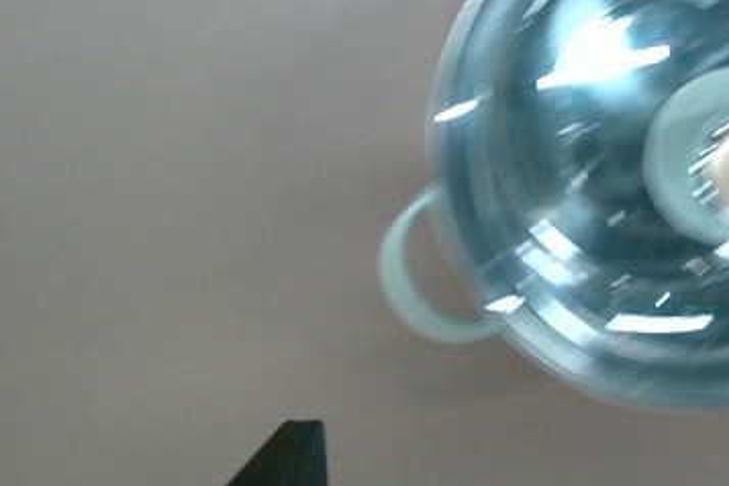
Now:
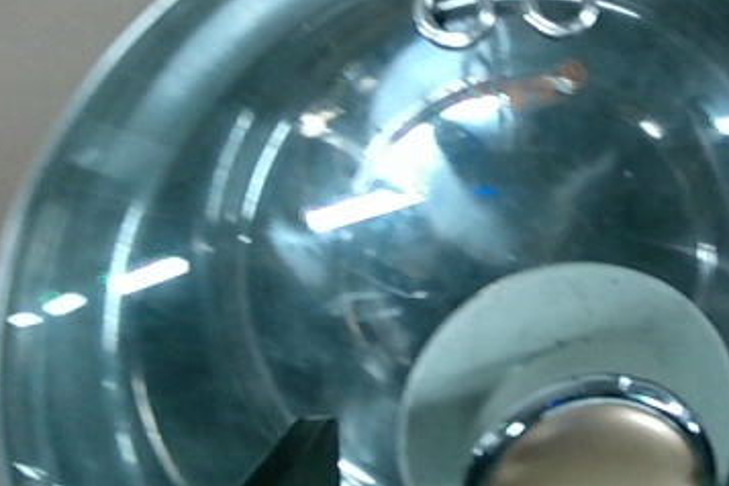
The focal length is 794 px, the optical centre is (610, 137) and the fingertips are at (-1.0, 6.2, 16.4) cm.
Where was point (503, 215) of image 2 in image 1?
[707, 43]
